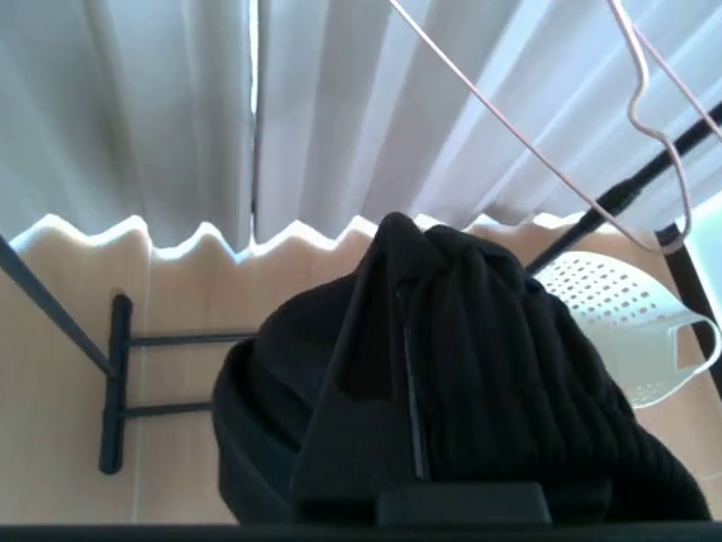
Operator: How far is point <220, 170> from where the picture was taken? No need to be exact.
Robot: 109cm
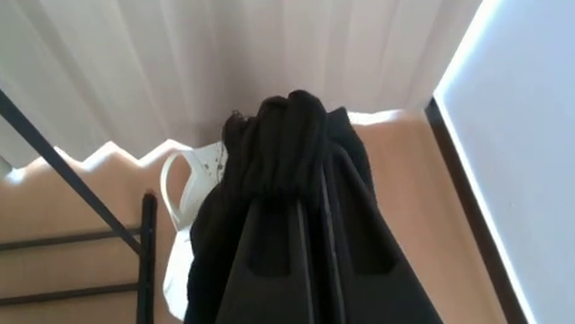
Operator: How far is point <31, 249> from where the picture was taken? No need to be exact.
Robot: 117cm
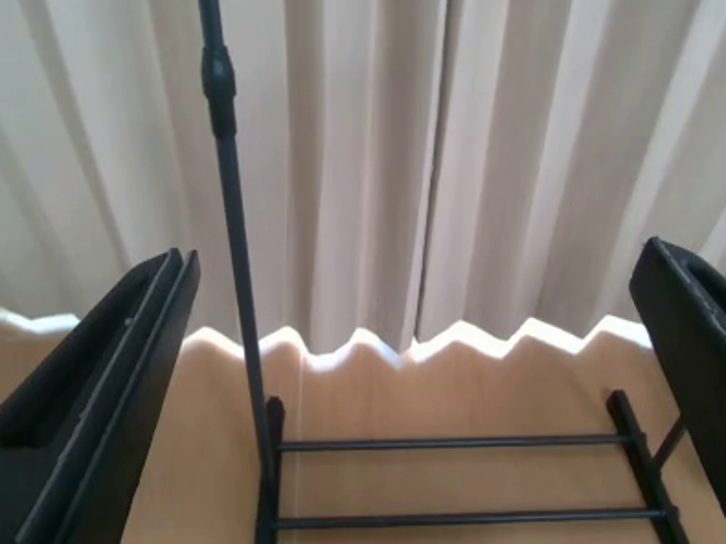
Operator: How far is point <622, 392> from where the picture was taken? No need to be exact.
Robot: 133cm
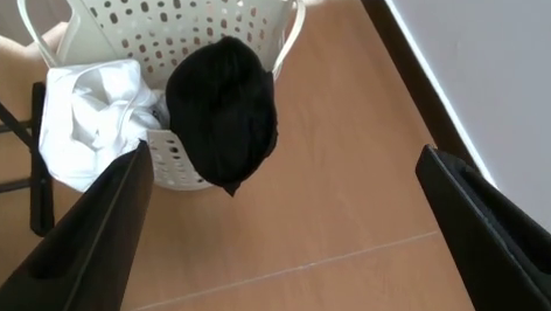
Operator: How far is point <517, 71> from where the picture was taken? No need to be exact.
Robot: 75cm
